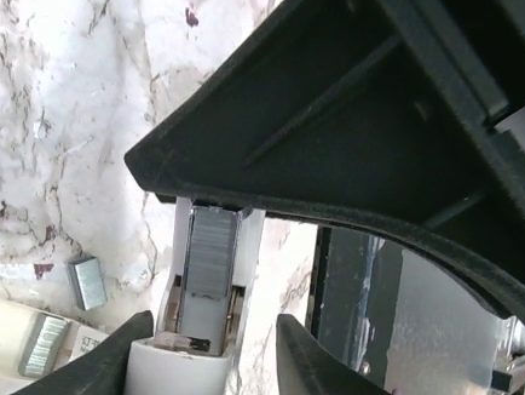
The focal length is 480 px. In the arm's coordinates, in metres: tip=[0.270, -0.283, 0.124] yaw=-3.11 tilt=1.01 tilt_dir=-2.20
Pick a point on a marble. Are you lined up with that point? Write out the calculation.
Marble: pixel (3, 86)
Spot straight below the gripper: (214, 325)
Offset right in the image ≈ -0.024 m
Offset up in the image ≈ 0.085 m
Image right, in the arm's axes = (cos(yaw), sin(yaw)) = (cos(-3.11), sin(-3.11)) = (-1.000, -0.032)
Image up, in the arm's axes = (-sin(yaw), cos(yaw)) = (0.032, -1.000)
Move = offset right · image right + offset up · image up = -0.024 · (-1.000, -0.032) + 0.085 · (0.032, -1.000) = (0.027, -0.084) m
Target = tip + move = (0.270, -0.283) + (0.027, -0.084) = (0.297, -0.367) m
Distance to move = √(0.027² + (-0.084)²) = 0.088 m
Lined up (within 0.02 m)? 0.088 ≥ 0.02, so no
